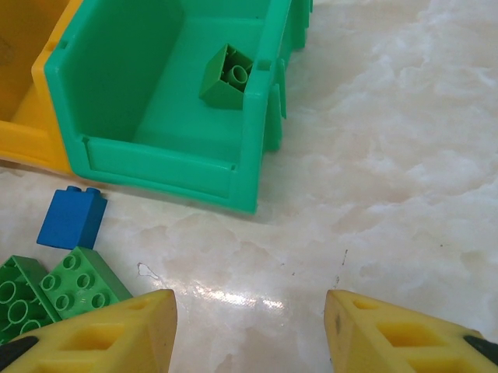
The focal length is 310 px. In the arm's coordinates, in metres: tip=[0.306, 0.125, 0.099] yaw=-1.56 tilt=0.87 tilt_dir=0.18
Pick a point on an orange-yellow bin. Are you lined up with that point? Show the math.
Orange-yellow bin: at (33, 25)
Where the gripper would land if lowered vertically: (279, 311)
Gap right in the image ≈ -0.199 m
Gap up in the image ≈ 0.228 m
Image right, in the arm's axes = (cos(yaw), sin(yaw)) = (cos(-1.56), sin(-1.56)) = (0.011, -1.000)
Image up, in the arm's axes = (-sin(yaw), cos(yaw)) = (1.000, 0.011)
Move = gap right × image right + gap up × image up = -0.199 × (0.011, -1.000) + 0.228 × (1.000, 0.011) = (0.226, 0.202) m
Goal = tip + move = (0.306, 0.125) + (0.226, 0.202) = (0.532, 0.327) m
Length of the move = √(0.226² + 0.202²) = 0.303 m
Lined up (within 0.02 m)? 0.303 ≥ 0.02, so no
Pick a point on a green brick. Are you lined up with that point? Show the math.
Green brick: at (82, 285)
Where the gripper would land if lowered vertically: (279, 311)
Gap right in the image ≈ -0.114 m
Gap up in the image ≈ 0.013 m
Image right, in the arm's axes = (cos(yaw), sin(yaw)) = (cos(-1.56), sin(-1.56)) = (0.011, -1.000)
Image up, in the arm's axes = (-sin(yaw), cos(yaw)) = (1.000, 0.011)
Move = gap right × image right + gap up × image up = -0.114 × (0.011, -1.000) + 0.013 × (1.000, 0.011) = (0.012, 0.114) m
Goal = tip + move = (0.306, 0.125) + (0.012, 0.114) = (0.318, 0.239) m
Length of the move = √(0.012² + 0.114²) = 0.115 m
Lined up (within 0.02 m)? 0.115 ≥ 0.02, so no
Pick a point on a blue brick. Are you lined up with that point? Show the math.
Blue brick: at (71, 224)
Where the gripper would land if lowered vertically: (279, 311)
Gap right in the image ≈ -0.132 m
Gap up in the image ≈ 0.052 m
Image right, in the arm's axes = (cos(yaw), sin(yaw)) = (cos(-1.56), sin(-1.56)) = (0.011, -1.000)
Image up, in the arm's axes = (-sin(yaw), cos(yaw)) = (1.000, 0.011)
Move = gap right × image right + gap up × image up = -0.132 × (0.011, -1.000) + 0.052 × (1.000, 0.011) = (0.051, 0.133) m
Goal = tip + move = (0.306, 0.125) + (0.051, 0.133) = (0.357, 0.258) m
Length of the move = √(0.051² + 0.133²) = 0.142 m
Lined up (within 0.02 m)? 0.142 ≥ 0.02, so no
